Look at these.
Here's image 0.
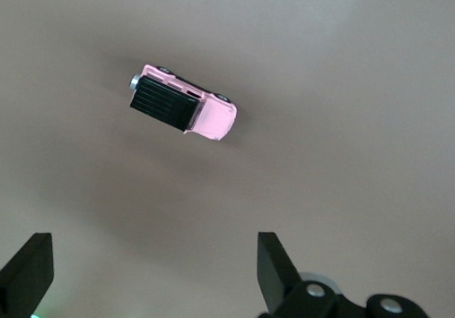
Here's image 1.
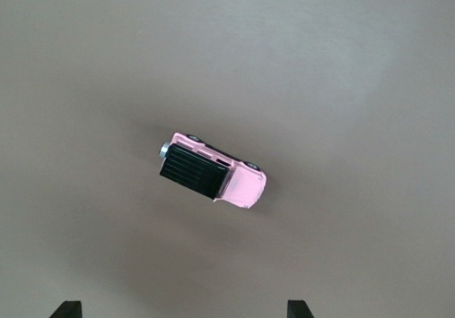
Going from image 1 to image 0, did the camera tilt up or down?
down
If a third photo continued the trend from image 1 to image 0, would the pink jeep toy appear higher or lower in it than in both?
higher
